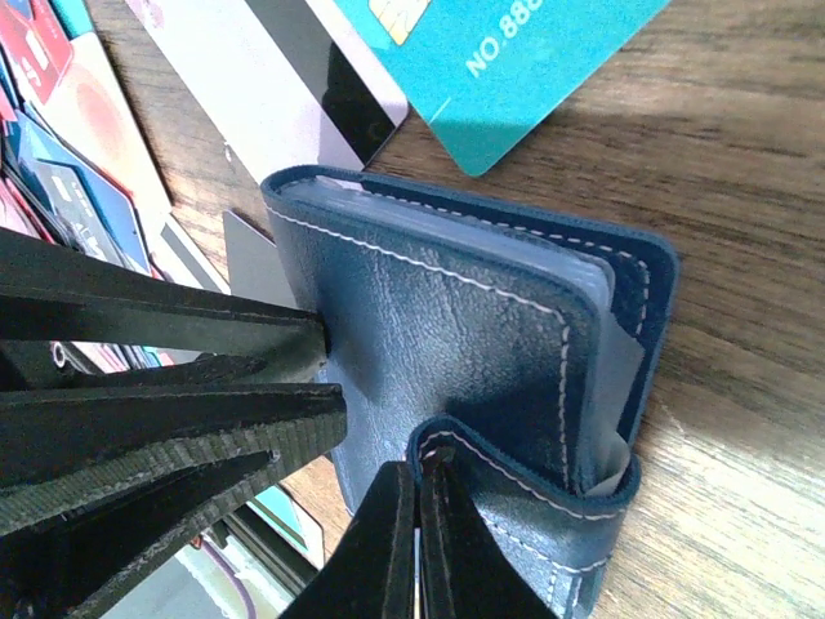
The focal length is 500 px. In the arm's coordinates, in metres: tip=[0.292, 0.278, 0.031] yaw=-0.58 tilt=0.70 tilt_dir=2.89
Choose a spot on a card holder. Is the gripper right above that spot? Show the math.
Card holder: pixel (496, 328)
Spot straight below the gripper: (490, 410)
Error right in the picture ~ 0.008 m
Error up in the picture ~ 0.040 m
Picture right, in the arm's axes = (cos(yaw), sin(yaw)) = (cos(-0.58), sin(-0.58)) = (0.836, -0.548)
Picture up, in the arm's axes = (-sin(yaw), cos(yaw)) = (0.548, 0.836)
Move = error right * picture right + error up * picture up = 0.008 * (0.836, -0.548) + 0.040 * (0.548, 0.836) = (0.029, 0.029) m
Target = tip + move = (0.292, 0.278) + (0.029, 0.029) = (0.321, 0.307) m
Length of the move = sqrt(0.029**2 + 0.029**2) = 0.041 m
Lined up (within 0.02 m)? 0.041 >= 0.02, so no
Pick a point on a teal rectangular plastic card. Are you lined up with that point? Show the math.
Teal rectangular plastic card: pixel (487, 67)
Spot straight below the gripper: (490, 410)
Error right in the picture ~ -0.006 m
Error up in the picture ~ 0.070 m
Picture right, in the arm's axes = (cos(yaw), sin(yaw)) = (cos(-0.58), sin(-0.58)) = (0.836, -0.548)
Picture up, in the arm's axes = (-sin(yaw), cos(yaw)) = (0.548, 0.836)
Move = error right * picture right + error up * picture up = -0.006 * (0.836, -0.548) + 0.070 * (0.548, 0.836) = (0.033, 0.062) m
Target = tip + move = (0.292, 0.278) + (0.033, 0.062) = (0.325, 0.340) m
Length of the move = sqrt(0.033**2 + 0.062**2) = 0.070 m
Lined up (within 0.02 m)? 0.070 >= 0.02, so no
